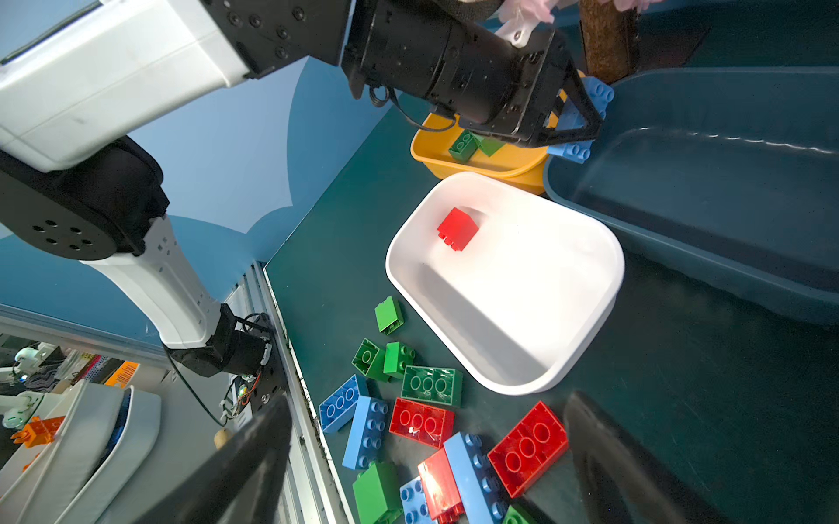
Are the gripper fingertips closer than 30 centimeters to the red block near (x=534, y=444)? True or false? True
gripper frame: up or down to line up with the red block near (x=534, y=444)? Down
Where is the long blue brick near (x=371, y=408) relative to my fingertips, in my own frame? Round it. 5 centimeters left / 22 centimeters down / 15 centimeters forward
